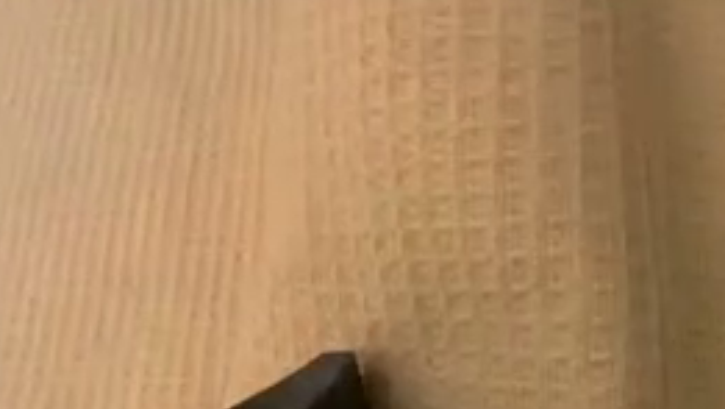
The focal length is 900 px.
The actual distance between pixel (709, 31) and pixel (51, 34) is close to 135 millimeters.
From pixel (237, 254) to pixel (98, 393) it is 34 millimeters.
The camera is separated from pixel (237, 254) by 162 millimeters.
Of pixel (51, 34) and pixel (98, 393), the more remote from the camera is pixel (51, 34).
